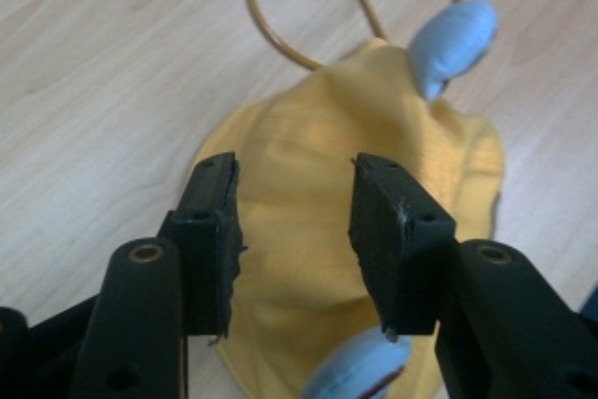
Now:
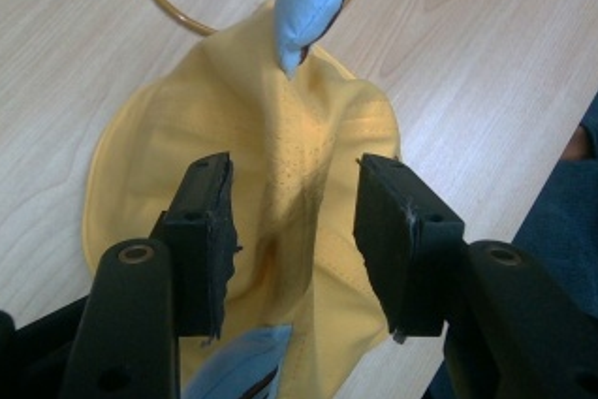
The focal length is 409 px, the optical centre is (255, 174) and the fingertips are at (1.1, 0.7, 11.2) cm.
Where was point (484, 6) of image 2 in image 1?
[569, 66]
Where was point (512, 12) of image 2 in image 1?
[597, 73]
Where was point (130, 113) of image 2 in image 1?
[234, 127]
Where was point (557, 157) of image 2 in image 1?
out of view
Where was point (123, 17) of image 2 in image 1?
[231, 42]
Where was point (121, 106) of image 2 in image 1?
[222, 120]
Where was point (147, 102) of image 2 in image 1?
[254, 118]
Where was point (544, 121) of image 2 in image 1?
out of view
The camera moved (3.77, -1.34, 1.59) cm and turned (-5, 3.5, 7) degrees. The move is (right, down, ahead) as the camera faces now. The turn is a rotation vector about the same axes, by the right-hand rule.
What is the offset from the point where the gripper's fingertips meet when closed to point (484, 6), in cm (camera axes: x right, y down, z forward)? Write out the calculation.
In image 1: (569, 66)
Lens distortion: small
Without the rotation = (569, 66) rotated by (5, -3.5, -7) degrees = (523, -4)
Disparity in x = 523 - 484 = 39 px
Pixels from centre = 523 - 255 = 268 px
Depth = (focal length * move right - pixels from centre * move ahead) / disparity = (409 * 3.77 - 268 * 1.59) / 39 = (1541.93 - 426.12) / 39 = 1115.81 / 39 = 28.6 cm
Right of the camera: about 16.2 cm
Down from the camera: about -11.8 cm
From the fingertips = (right, down, depth) - fingertips = (16.2, -11.8, 28.6) - (1.1, 0.7, 11.2) = (15.1, -12.5, 17.4) cm
Between the fingers? no
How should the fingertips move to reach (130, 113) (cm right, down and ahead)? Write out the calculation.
In image 1: (234, 127)
Lens distortion: small
Without the rotation = (234, 127) rotated by (5, -3.5, -7) degrees = (201, 95)
Disparity in x = 201 - 130 = 71 px
Pixels from centre = 201 - 255 = -54 px
Depth = (focal length * move right - pixels from centre * move ahead) / disparity = (409 * 3.77 - (-54) * 1.59) / 71 = (1541.93 - (-85.86)) / 71 = 1627.79 / 71 = 22.9 cm
Right of the camera = (x - centre x) * depth / focal length = (130 - 255) * 22.9 / 409 = -7.0 cm
Down from the camera = (y - centre y) * depth / focal length = (113 - 174) * 22.9 / 409 = -3.4 cm
From the fingertips = (right, down, depth) - fingertips = (-7.0, -3.4, 22.9) - (1.1, 0.7, 11.2) = (-8.1, -4.1, 11.7) cm
Between the fingers? no
